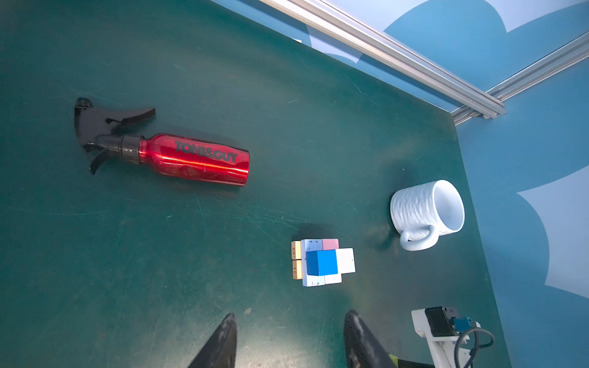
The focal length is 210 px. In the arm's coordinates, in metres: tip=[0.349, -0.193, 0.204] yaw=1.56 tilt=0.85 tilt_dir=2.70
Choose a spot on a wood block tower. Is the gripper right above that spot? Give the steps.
Wood block tower: at (322, 262)
Where the gripper would land: (222, 289)
Error right in the image ≈ 0.111 m
Error up in the image ≈ 0.028 m
Image right, in the arm's axes = (cos(yaw), sin(yaw)) = (cos(1.56), sin(1.56)) = (0.011, 1.000)
Image up, in the arm's axes = (-sin(yaw), cos(yaw)) = (-1.000, 0.011)
Move = error right · image right + error up · image up = 0.111 · (0.011, 1.000) + 0.028 · (-1.000, 0.011) = (-0.027, 0.111) m
New position = tip + move = (0.349, -0.193) + (-0.027, 0.111) = (0.322, -0.082) m
Length of the move = √((-0.027)² + 0.111²) = 0.114 m
Lined up (within 0.02 m)? 0.114 ≥ 0.02, so no
